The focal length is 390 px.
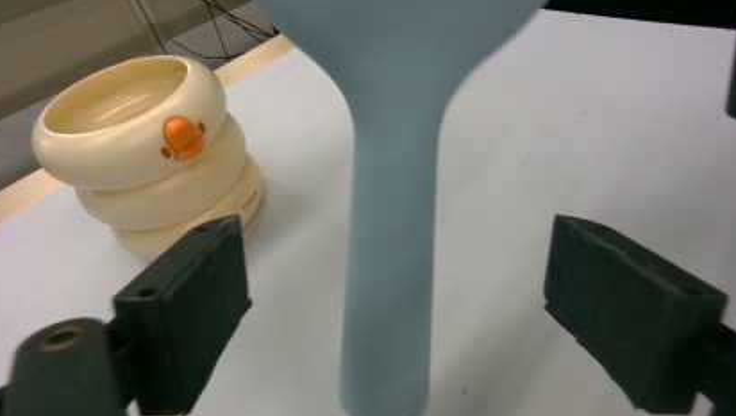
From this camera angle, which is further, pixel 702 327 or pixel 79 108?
pixel 79 108

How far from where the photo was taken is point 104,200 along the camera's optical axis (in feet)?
0.696

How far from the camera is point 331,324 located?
213 mm

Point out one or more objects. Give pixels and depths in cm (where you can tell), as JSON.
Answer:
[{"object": "handle", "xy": [390, 216]}, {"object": "cream pot", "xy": [140, 163], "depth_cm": 19.4}]

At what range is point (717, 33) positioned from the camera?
0.347 m

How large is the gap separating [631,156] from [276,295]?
0.252 meters

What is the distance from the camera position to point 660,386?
67 millimetres

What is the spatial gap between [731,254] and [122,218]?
13.09 inches

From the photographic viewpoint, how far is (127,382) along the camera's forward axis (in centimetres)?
6.2

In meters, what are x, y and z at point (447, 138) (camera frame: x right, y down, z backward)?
(0.062, -0.055, -0.305)

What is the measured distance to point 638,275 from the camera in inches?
2.79

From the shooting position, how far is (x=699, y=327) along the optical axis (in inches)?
2.51

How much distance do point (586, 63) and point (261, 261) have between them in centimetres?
32.6

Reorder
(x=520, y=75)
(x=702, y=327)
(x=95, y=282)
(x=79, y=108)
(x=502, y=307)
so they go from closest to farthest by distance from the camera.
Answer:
(x=702, y=327), (x=502, y=307), (x=79, y=108), (x=95, y=282), (x=520, y=75)

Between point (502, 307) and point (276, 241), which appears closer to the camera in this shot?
point (502, 307)

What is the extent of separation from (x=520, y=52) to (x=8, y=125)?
1.648 m

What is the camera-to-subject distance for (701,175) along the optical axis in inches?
9.53

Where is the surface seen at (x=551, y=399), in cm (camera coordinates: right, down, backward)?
(8.2, 8.6, -17.3)
